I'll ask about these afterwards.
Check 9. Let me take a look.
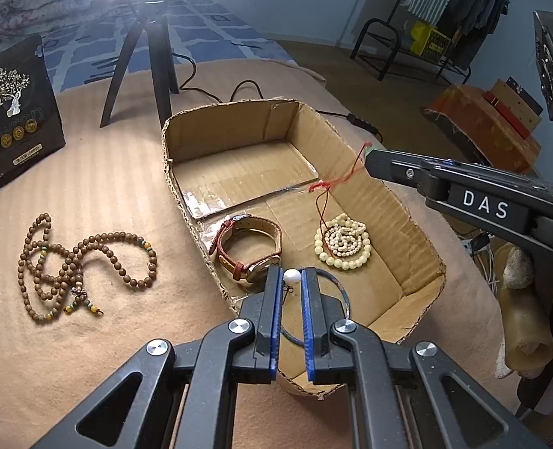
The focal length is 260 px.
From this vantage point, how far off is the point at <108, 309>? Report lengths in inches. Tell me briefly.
Around 7.0 in.

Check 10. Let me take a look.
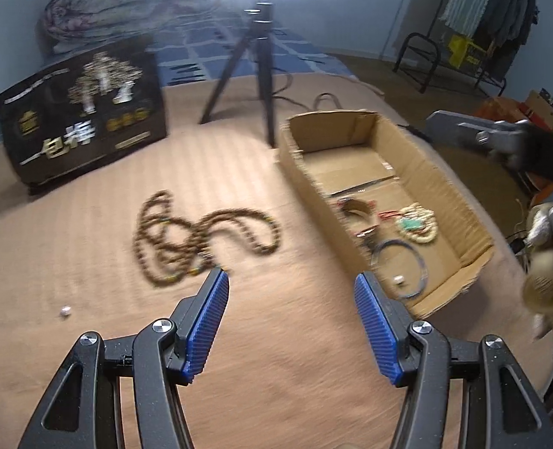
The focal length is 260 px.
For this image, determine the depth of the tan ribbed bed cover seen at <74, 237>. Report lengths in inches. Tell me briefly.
Maybe 9.2 in.

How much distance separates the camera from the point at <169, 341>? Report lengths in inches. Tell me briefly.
2.9 in, roughly.

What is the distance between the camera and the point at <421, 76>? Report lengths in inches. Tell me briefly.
That's 64.7 in.

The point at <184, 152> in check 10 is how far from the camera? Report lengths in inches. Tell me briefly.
It's about 13.0 in away.

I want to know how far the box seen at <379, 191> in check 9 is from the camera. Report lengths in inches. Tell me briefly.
I'd say 9.7 in.

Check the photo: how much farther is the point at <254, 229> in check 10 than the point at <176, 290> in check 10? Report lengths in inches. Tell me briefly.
By about 2.0 in.

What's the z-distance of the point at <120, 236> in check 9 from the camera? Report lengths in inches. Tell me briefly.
8.3 in, roughly.

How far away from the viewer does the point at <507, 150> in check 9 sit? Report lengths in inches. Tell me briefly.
I'd say 37.6 in.

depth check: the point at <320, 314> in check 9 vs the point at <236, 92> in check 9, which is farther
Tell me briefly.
Looks like the point at <236, 92> in check 9.

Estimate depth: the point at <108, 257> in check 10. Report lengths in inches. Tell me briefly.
It's about 9.1 in away.

